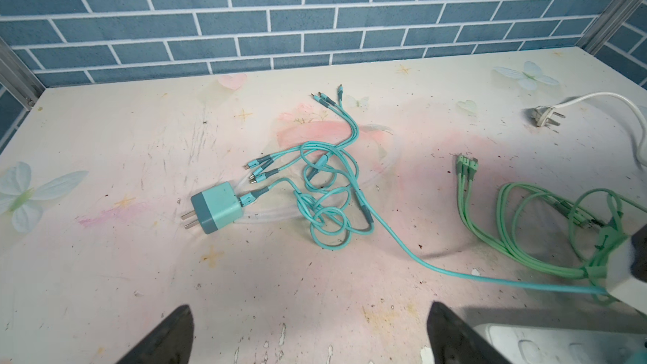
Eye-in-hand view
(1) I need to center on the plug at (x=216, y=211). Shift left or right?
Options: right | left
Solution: left
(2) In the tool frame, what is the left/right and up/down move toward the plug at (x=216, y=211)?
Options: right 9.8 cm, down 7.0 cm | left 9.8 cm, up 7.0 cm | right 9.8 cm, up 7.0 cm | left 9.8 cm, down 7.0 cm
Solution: left 9.8 cm, down 7.0 cm
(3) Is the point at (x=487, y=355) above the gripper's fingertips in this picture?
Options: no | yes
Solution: no
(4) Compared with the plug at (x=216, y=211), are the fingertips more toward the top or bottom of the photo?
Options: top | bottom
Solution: bottom
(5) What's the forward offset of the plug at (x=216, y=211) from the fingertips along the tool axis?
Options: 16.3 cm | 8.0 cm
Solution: 16.3 cm
